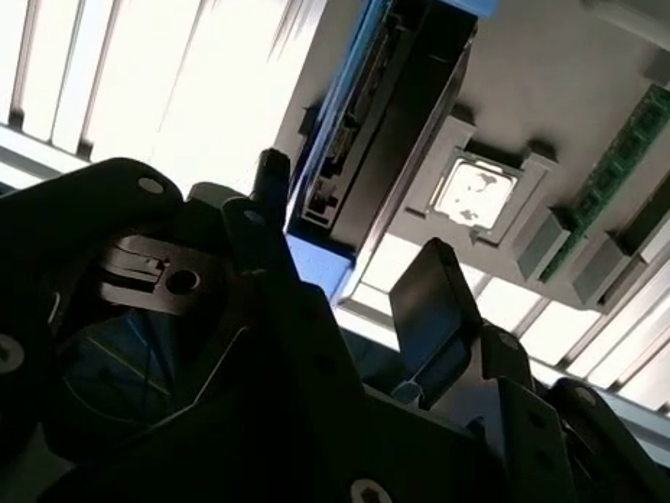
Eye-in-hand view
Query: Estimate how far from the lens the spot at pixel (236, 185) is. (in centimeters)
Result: 32.4 centimeters
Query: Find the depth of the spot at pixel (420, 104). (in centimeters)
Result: 14.0 centimeters
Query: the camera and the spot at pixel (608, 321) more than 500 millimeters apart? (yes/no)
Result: no
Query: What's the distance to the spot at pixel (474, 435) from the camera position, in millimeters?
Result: 92 millimeters
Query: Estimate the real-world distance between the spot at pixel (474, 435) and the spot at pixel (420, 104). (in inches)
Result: 3.2 inches
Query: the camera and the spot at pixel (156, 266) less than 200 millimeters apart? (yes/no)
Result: yes
